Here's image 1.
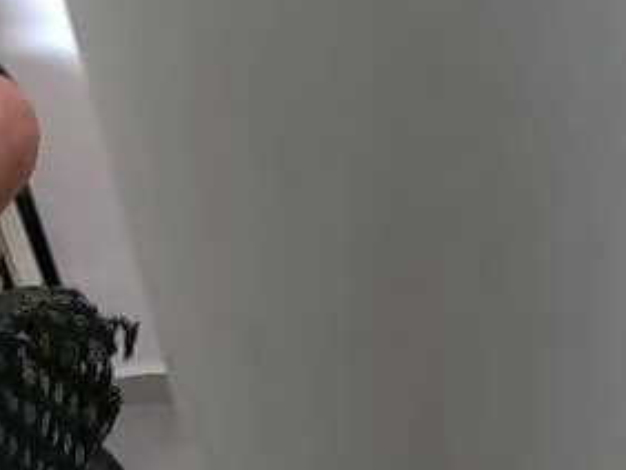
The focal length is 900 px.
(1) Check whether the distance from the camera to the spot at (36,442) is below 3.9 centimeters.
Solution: Nope.
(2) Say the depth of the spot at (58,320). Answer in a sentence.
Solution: In this image, the depth of the spot at (58,320) is roughly 8.6 centimeters.
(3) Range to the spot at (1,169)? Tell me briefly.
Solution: The spot at (1,169) sits 94.9 centimeters from the camera.
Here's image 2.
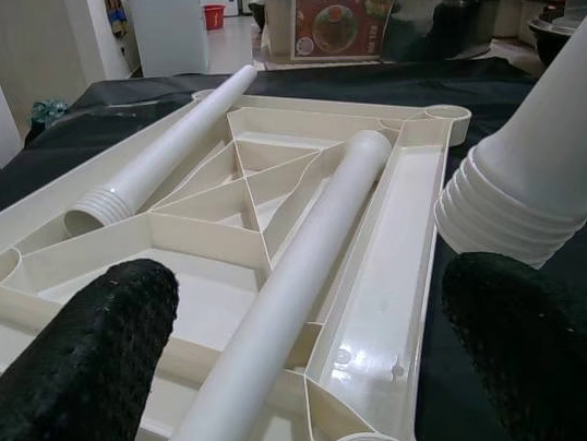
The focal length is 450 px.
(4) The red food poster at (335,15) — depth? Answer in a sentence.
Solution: Measured from the camera, the red food poster at (335,15) is 92.6 centimeters away.
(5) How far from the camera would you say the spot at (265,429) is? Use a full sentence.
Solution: The distance from the camera to the spot at (265,429) comes out to 21.4 centimeters.
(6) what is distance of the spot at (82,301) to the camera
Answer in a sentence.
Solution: The estimated depth of the spot at (82,301) from the camera is 7.6 centimeters.
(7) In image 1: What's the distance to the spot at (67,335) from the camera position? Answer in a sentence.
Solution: As far as I can tell, the spot at (67,335) is 8.6 centimeters from the camera.
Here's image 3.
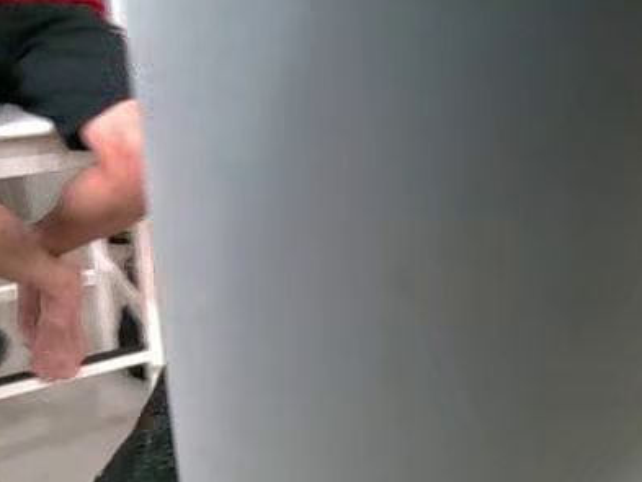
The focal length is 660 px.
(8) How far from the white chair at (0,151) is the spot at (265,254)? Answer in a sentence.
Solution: A string stretched from the spot at (265,254) to the white chair at (0,151) would measure 95.9 centimeters.
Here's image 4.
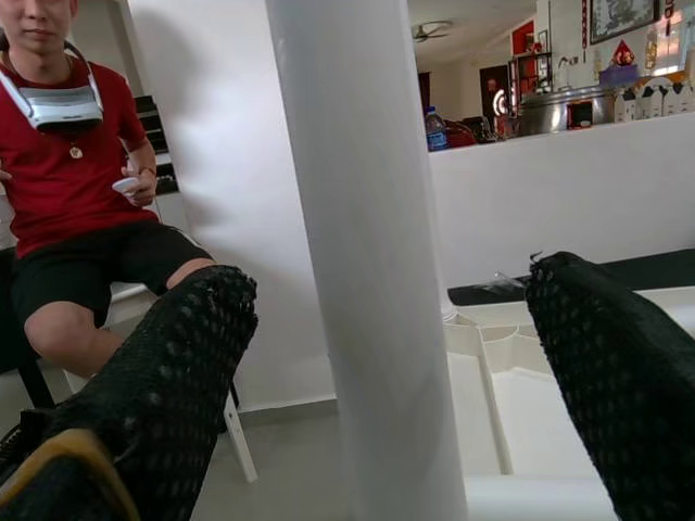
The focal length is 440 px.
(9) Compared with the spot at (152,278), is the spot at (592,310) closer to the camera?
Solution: Yep.
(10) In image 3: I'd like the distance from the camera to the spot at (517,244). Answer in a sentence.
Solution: In camera coordinates, the spot at (517,244) has a depth of 4.4 centimeters.
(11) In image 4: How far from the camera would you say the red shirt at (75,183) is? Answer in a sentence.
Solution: The z-distance from the camera to the red shirt at (75,183) is 107.8 centimeters.
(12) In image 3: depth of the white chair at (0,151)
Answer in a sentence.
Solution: The white chair at (0,151) appears at a camera distance of 89.6 centimeters.
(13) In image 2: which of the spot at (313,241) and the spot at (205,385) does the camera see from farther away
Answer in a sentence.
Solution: Out of the spot at (313,241) and the spot at (205,385), the one further from the camera is the spot at (313,241).
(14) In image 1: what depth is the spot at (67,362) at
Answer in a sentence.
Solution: The camera is separated from the spot at (67,362) by 8.6 centimeters.
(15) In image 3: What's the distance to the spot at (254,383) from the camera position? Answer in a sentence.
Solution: The estimated depth of the spot at (254,383) from the camera is 5.2 centimeters.
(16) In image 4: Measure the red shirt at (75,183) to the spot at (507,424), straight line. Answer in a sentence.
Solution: As the crow flies, the red shirt at (75,183) to the spot at (507,424) is 112.5 centimeters.
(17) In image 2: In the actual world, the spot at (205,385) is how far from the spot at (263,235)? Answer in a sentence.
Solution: The real-world distance between the spot at (205,385) and the spot at (263,235) is approximately 16.2 centimeters.
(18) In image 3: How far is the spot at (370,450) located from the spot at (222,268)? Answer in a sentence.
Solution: Measured in 3D, the distance from the spot at (370,450) to the spot at (222,268) is 1.8 centimeters.
